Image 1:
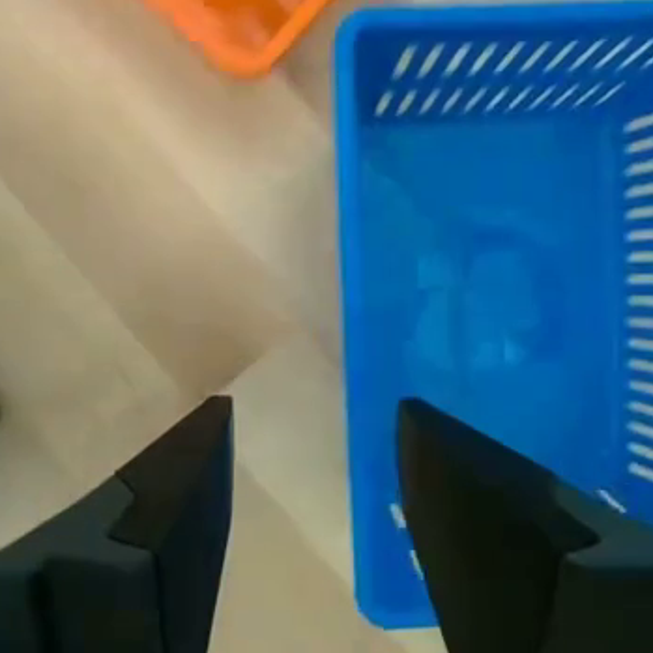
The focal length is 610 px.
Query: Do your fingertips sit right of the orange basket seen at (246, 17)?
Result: Yes.
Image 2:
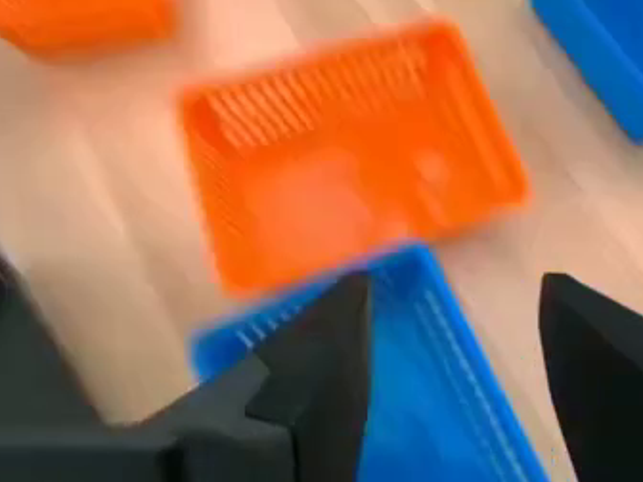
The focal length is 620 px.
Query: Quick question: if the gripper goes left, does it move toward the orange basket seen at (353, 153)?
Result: Yes.
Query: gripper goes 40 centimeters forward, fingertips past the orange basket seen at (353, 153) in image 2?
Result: Yes.
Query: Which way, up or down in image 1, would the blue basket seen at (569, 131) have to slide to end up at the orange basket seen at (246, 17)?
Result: Up.
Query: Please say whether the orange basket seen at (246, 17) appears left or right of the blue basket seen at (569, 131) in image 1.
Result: Left.
